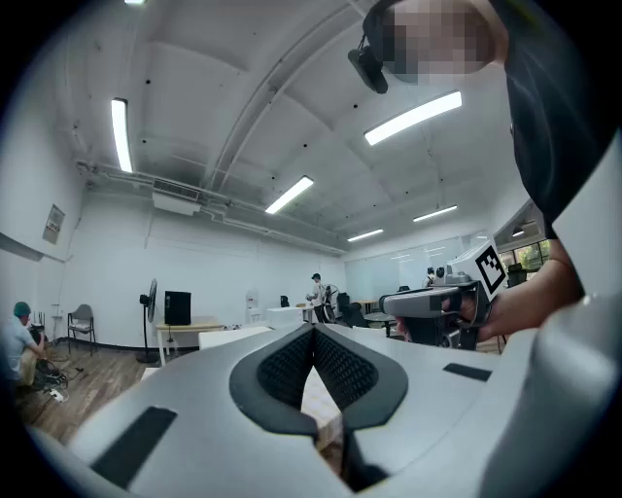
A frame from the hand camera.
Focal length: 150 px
Operator: Give an estimate of the distance between point (338, 152) and point (378, 195).
[a] 1.02 m
[b] 1.97 m
Robot: b
Operator: Need the camera-distance difference: point (403, 277) minus point (323, 363).
[a] 4.29 m
[b] 8.69 m
[c] 17.64 m
Robot: a
Operator: Range to point (378, 195)?
[a] 3.83 m
[b] 6.93 m
Robot: a
Operator: How much distance separates the camera from point (202, 241)?
[a] 5.77 m
[b] 8.10 m
[c] 2.92 m
[d] 4.10 m
Robot: c
Operator: Relative to the camera, is point (290, 305) nearer than point (341, 274)?
[a] Yes
[b] No
Robot: a
Operator: How far does the camera sit from point (338, 152)?
[a] 2.48 m
[b] 6.89 m
[c] 4.13 m
Robot: a
Operator: distance point (341, 274) and point (202, 241)
[a] 2.42 m
[b] 5.01 m
Robot: b
